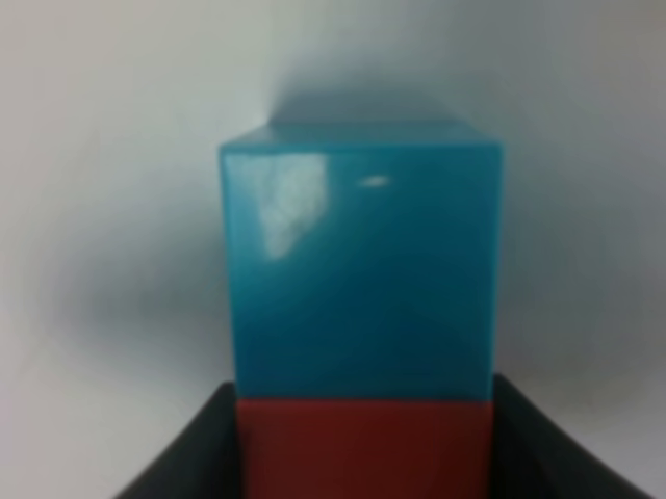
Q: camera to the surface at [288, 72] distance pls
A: Close to 5.3 in.
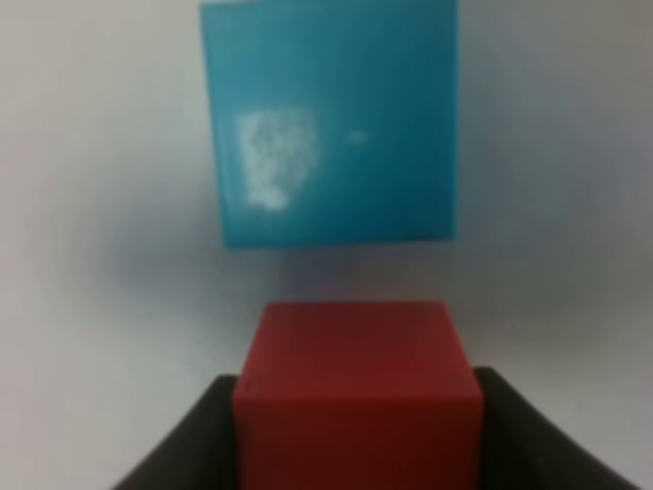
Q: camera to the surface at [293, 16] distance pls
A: Close to 3.8 in.
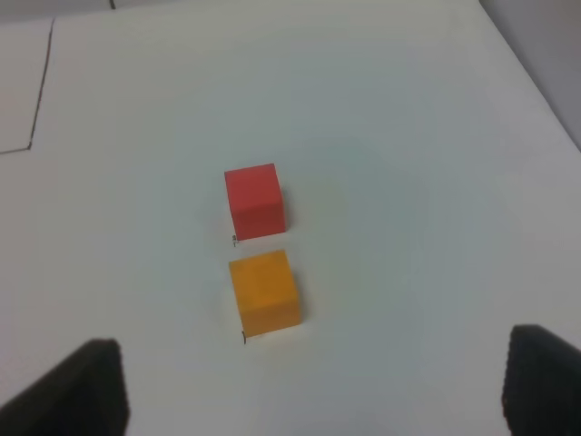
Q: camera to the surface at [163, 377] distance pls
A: Close to 15.0 in.
